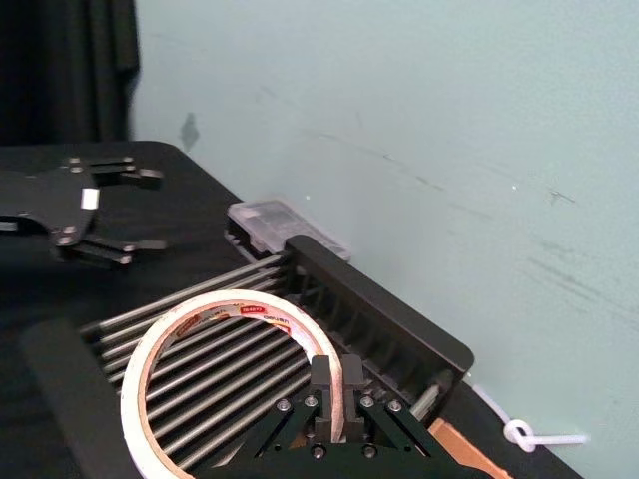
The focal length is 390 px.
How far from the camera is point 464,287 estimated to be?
0.401m

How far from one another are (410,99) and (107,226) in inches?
16.29

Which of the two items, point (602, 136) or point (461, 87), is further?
point (461, 87)

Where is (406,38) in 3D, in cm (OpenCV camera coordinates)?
(8.4, -20.5, 38.6)

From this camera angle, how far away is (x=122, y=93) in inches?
37.43

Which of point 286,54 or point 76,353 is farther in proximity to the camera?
point 286,54

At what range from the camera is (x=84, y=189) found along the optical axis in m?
0.313

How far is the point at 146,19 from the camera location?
804mm

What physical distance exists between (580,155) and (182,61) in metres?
0.684

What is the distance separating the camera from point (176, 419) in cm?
30.1

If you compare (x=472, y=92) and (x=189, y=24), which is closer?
(x=472, y=92)

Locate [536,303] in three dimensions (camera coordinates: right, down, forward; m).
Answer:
(0.194, 0.053, 0.352)

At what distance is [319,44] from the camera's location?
1.549 ft

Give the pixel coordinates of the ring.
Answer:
(228,373)

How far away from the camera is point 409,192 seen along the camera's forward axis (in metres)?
0.424

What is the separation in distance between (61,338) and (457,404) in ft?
1.154

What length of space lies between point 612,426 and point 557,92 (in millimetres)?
281

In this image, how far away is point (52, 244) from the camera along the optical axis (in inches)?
11.10
